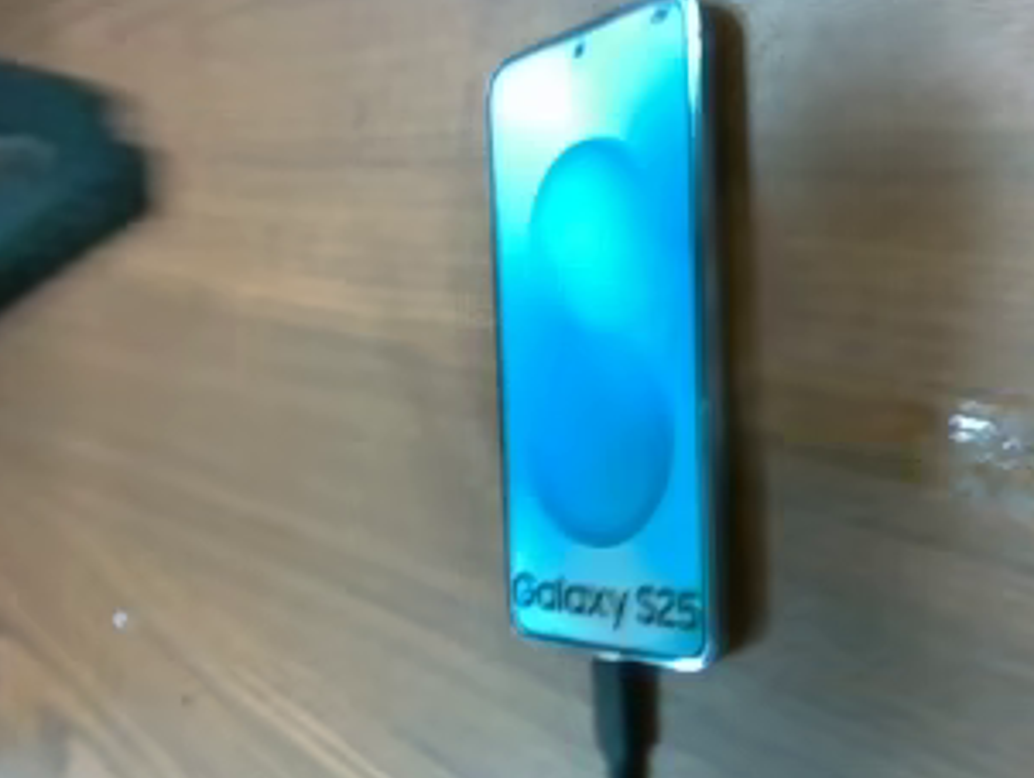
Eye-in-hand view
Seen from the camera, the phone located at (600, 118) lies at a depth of 24.9 cm.
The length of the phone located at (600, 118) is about 14.3 cm.
